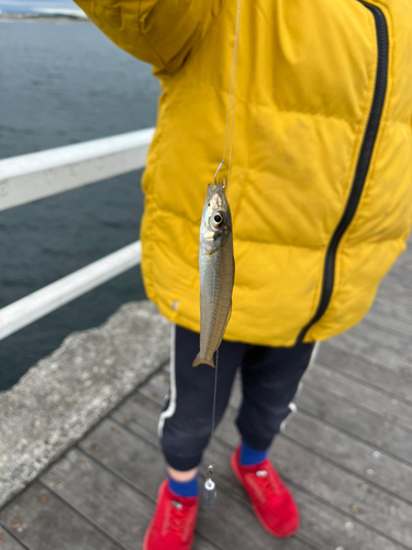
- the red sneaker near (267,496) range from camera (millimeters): 995
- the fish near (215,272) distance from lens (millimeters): 554
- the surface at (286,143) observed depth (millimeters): 686
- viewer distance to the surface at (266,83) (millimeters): 674
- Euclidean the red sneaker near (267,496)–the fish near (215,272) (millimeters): 588
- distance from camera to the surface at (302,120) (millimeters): 688
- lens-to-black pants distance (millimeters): 824
